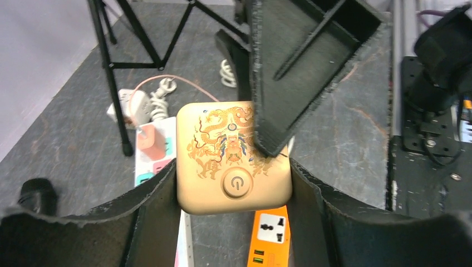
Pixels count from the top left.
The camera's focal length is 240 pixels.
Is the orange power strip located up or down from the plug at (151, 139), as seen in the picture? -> down
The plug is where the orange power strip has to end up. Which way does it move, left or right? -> left
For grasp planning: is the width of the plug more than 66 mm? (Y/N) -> N
